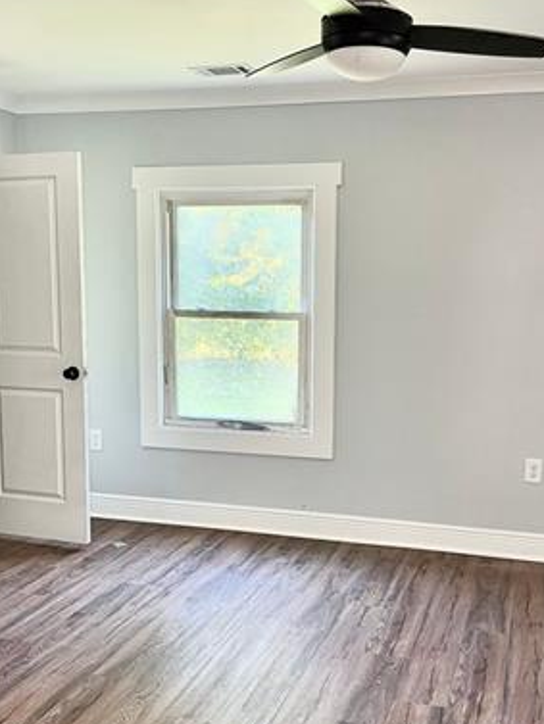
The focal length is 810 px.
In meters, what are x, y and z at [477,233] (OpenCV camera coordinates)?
(1.07, -0.67, 4.23)

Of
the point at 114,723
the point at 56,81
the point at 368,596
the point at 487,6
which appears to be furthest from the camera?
the point at 56,81

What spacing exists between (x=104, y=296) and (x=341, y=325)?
4.82ft

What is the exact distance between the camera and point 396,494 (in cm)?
446

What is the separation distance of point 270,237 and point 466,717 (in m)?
2.80

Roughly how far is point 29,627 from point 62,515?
3.54ft

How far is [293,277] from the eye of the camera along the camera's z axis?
4.57 meters

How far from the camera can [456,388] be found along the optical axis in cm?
432

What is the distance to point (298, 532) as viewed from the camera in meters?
4.63

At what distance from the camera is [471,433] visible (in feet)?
14.2

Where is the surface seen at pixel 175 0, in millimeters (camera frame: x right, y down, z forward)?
(-354, -1333, 3076)

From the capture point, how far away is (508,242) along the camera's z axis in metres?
4.20

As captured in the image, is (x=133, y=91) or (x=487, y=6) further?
(x=133, y=91)

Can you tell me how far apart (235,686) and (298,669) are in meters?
0.27

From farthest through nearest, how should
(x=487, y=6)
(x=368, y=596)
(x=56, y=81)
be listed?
(x=56, y=81), (x=368, y=596), (x=487, y=6)

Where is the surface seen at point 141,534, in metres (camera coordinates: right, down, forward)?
(-0.76, 1.01, 4.66)

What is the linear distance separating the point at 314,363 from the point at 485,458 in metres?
1.06

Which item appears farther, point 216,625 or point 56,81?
point 56,81

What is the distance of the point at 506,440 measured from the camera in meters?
4.26

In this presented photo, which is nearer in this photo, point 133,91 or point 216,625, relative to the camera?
point 216,625

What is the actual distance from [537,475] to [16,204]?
3.13 meters

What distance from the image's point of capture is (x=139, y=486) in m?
4.95

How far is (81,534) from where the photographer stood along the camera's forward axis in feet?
14.4
